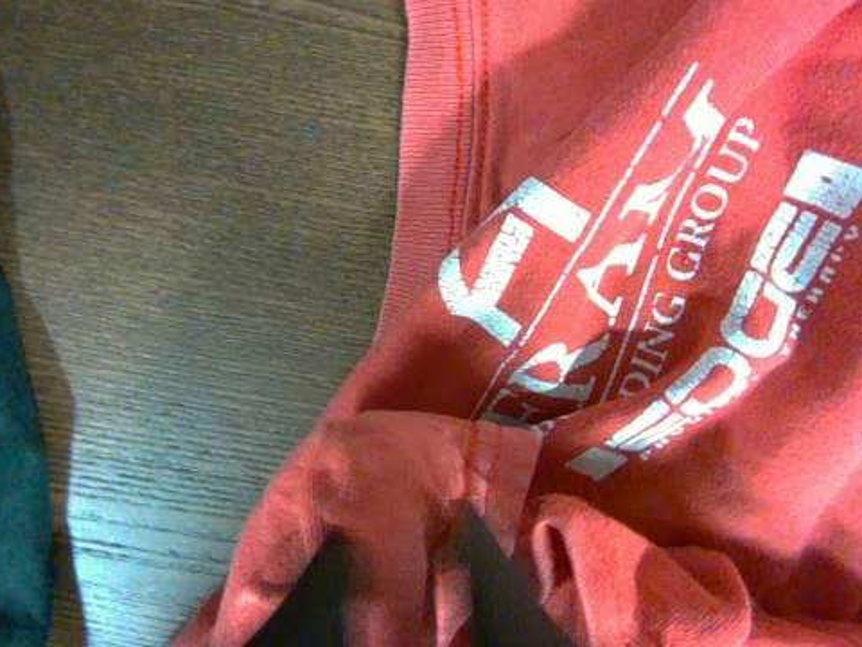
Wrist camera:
how much to nudge the hand left or right for the T-shirt at [670, 374]
(in cm) Number only. Count left as positive. -> -6.2
I need the approach-axis distance from the fingertips to the T-shirt at [670, 374]. (in cm) Number only. -> 4.8
